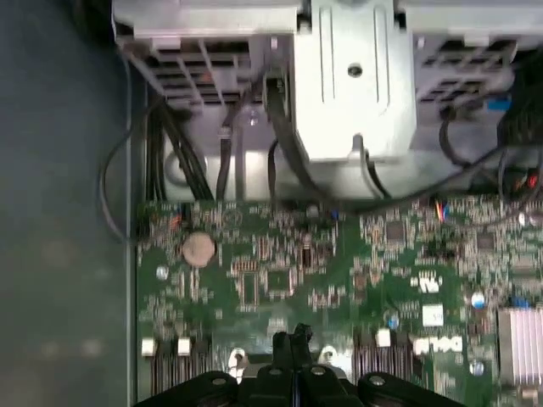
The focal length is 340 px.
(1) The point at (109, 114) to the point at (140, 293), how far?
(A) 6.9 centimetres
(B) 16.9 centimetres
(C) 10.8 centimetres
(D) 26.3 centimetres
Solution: C
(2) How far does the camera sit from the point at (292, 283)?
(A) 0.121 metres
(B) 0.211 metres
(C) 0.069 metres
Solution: B
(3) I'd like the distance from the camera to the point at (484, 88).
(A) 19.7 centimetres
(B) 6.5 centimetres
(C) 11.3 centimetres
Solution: A
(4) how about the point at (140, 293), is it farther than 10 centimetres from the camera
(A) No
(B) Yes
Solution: B
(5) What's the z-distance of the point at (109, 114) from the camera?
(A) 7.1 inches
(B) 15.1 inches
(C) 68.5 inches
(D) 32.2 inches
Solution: A
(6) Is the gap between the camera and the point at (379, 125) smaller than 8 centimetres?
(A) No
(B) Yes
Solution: A
